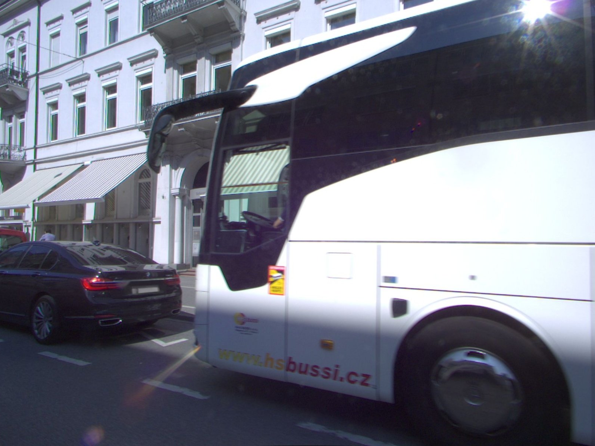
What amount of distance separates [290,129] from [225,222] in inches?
45.9

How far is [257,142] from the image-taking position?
3.36 meters

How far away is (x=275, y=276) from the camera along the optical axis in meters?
3.24

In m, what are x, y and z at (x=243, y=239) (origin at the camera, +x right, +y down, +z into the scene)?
(-0.53, 0.15, 3.58)

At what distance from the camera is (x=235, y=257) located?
11.3 feet

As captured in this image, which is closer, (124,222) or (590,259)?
(590,259)

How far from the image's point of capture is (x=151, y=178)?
1624 centimetres

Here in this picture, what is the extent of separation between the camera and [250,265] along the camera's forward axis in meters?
3.35

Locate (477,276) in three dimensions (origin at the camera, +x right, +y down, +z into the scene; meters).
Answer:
(1.25, 0.36, 2.51)

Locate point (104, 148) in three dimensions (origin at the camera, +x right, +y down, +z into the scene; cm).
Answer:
(-912, -337, 1756)

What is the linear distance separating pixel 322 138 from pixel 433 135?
36.5 inches

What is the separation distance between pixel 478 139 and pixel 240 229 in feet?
7.89

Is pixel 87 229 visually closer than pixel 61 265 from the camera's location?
No

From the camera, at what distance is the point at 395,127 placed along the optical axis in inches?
109

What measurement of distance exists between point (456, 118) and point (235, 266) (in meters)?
2.21

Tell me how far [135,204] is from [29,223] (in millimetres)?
8630

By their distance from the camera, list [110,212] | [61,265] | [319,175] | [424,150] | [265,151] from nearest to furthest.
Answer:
[424,150]
[319,175]
[265,151]
[61,265]
[110,212]

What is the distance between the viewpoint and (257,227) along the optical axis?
364 centimetres

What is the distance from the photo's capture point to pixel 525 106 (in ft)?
7.89

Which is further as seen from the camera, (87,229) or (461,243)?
(87,229)

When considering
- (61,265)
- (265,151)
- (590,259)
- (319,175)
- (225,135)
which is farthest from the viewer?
(61,265)

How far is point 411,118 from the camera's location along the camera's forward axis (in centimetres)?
273

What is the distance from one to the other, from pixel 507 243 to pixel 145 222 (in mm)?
16196
